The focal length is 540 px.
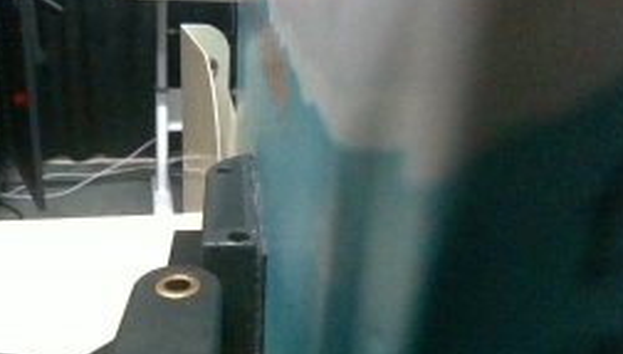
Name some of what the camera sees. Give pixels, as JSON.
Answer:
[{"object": "book", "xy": [470, 196]}]

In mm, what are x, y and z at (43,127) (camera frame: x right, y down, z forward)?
(-970, -181, 1818)

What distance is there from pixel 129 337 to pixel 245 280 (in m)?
0.028

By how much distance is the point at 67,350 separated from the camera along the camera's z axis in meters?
0.275

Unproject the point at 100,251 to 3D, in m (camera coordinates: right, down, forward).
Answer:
(-0.155, 0.055, 0.374)

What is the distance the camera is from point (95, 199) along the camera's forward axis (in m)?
1.752

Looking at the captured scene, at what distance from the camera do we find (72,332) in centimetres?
28.8

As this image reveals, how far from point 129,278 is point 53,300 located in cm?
5.2

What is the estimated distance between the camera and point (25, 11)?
4.066 feet

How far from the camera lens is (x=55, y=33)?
1707mm

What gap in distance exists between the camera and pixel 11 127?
5.145 ft

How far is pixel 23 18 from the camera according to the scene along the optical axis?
48.82 inches

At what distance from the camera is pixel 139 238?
0.395 m
